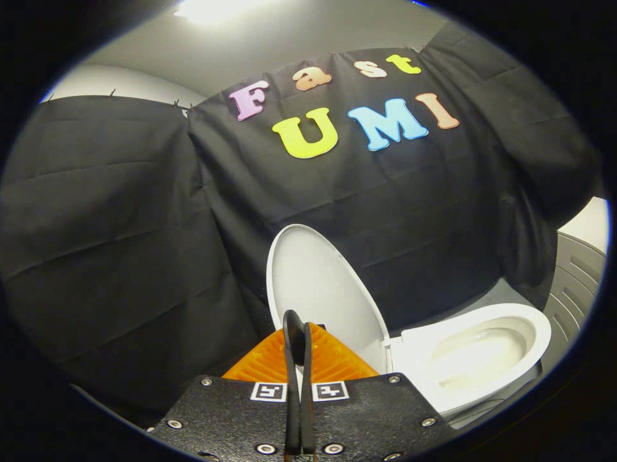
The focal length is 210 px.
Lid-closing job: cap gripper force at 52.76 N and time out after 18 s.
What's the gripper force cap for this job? 52.76 N
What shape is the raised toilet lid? elongated oval
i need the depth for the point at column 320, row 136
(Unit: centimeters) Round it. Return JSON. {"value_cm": 94}
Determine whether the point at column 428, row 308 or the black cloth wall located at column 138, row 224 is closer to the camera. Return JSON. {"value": "black cloth wall located at column 138, row 224"}
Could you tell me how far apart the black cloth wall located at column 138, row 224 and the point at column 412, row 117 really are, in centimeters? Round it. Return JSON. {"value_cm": 143}
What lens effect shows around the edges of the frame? fisheye distortion with dark corners
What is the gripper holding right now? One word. nothing
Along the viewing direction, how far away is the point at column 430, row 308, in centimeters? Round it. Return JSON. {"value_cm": 103}
